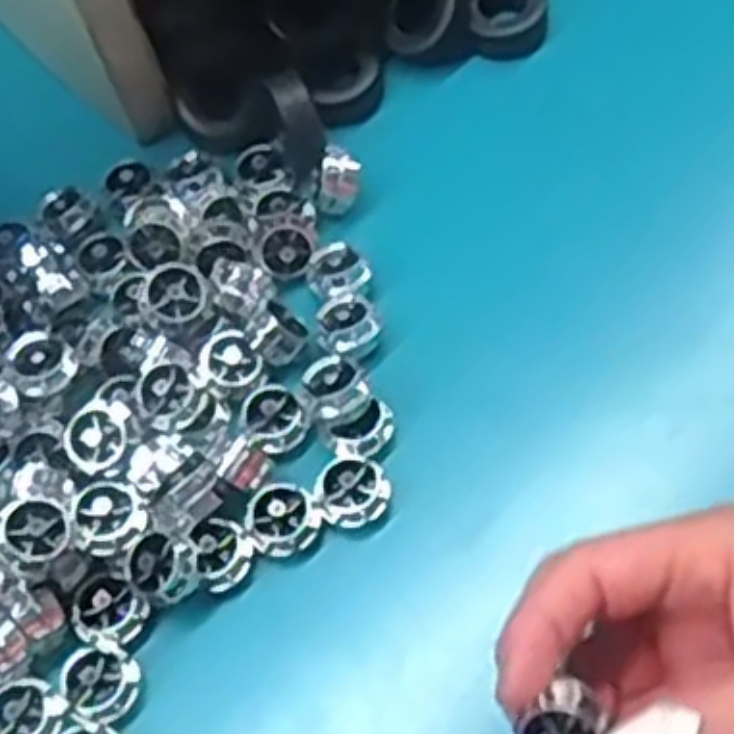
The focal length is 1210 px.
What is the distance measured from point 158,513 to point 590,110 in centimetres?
24.5

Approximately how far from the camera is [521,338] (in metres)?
0.447

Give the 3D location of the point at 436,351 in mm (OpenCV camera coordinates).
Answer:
(26, -5, 444)

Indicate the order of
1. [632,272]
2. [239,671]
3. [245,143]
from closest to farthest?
[239,671], [632,272], [245,143]

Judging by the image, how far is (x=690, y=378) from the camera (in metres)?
0.428

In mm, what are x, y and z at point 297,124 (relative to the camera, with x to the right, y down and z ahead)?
(-27, -94, 475)

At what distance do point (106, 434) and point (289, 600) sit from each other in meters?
0.083

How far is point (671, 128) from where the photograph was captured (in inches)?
19.23

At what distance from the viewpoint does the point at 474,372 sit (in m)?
0.440

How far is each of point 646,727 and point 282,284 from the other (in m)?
0.235

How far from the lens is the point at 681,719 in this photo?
0.278 m

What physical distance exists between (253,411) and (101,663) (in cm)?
10.0

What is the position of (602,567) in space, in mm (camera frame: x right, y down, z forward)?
(60, 51, 306)

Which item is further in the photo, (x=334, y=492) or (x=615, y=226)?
(x=615, y=226)

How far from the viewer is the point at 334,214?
0.472 meters

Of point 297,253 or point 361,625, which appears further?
point 297,253

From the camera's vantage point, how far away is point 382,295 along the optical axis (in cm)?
45.6

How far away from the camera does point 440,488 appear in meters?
0.418

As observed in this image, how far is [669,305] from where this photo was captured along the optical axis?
17.55 inches

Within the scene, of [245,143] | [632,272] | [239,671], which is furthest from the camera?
[245,143]

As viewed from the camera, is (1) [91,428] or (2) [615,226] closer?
(1) [91,428]

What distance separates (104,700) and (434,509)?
0.410 feet

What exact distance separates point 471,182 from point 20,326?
0.183m
